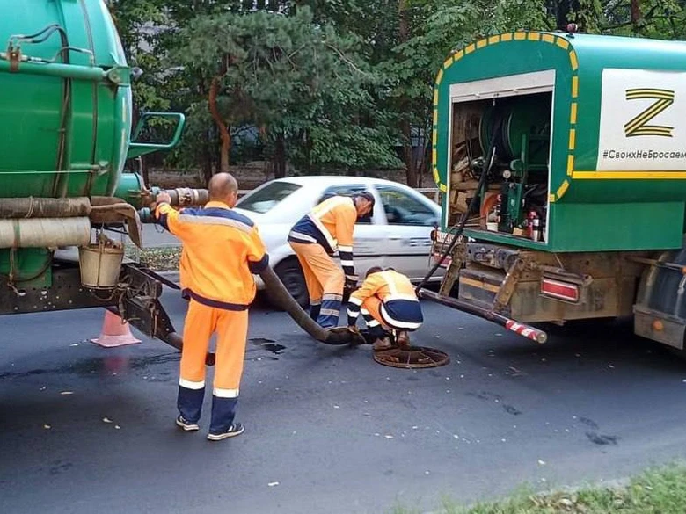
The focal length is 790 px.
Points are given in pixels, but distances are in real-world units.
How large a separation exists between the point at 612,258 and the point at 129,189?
12.9 feet

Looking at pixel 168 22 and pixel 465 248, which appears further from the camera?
pixel 168 22

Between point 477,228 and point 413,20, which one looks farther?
point 413,20

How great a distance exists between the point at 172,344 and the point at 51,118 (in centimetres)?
174

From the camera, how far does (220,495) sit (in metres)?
4.23

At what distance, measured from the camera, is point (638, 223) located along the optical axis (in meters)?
6.37

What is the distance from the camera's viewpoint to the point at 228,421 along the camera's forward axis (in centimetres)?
498

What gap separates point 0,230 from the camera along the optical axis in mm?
4579

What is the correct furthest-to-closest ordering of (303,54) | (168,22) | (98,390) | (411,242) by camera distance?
(168,22), (303,54), (411,242), (98,390)

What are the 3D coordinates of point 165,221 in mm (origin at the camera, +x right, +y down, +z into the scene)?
(-1122, -223, 5023)

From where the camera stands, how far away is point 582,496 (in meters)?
3.96

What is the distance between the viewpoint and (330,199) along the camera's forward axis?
7724mm

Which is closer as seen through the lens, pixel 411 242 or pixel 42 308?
pixel 42 308

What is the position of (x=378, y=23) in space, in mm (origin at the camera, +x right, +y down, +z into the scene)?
(798, -5238, 17712)

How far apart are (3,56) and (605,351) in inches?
222

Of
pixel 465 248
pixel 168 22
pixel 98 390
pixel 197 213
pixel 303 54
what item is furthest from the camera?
pixel 168 22

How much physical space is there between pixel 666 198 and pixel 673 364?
159 centimetres

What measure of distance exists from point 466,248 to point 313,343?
5.48ft

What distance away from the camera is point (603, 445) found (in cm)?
507

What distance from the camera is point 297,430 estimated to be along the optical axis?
5.21m

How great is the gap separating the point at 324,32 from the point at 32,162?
9.54 meters

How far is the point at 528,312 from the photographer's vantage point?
658cm

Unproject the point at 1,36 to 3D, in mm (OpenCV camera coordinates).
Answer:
(-1911, -1235, 4445)
